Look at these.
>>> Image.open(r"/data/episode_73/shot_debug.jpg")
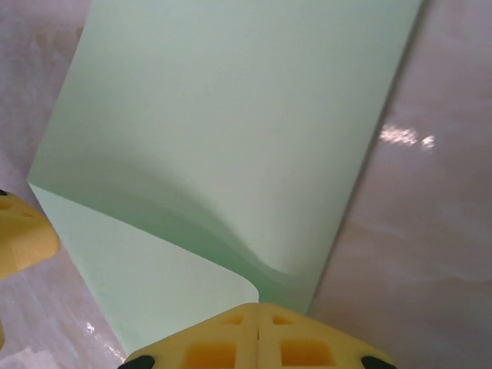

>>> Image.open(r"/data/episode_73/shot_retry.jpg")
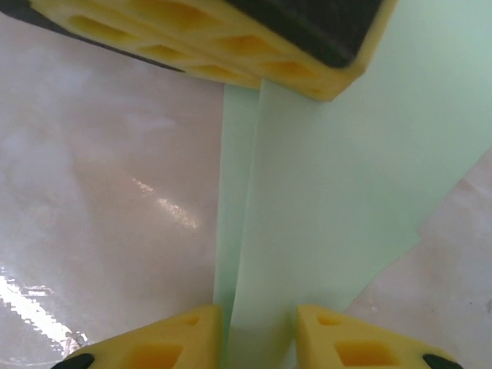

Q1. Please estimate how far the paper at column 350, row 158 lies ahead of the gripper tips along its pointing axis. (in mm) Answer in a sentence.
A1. The approach-axis offset between the TCP and the paper at column 350, row 158 is 37 mm.

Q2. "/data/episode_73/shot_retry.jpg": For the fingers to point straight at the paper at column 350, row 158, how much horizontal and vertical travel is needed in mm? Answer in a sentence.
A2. Aligning the claw with the paper at column 350, row 158 in the gripper's frame takes 31 mm right and 35 mm up.

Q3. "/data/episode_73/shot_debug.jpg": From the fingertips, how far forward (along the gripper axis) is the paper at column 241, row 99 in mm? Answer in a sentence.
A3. Counting only the direction the gripper points, the paper at column 241, row 99 is ahead of the jaw tips by 36 mm.

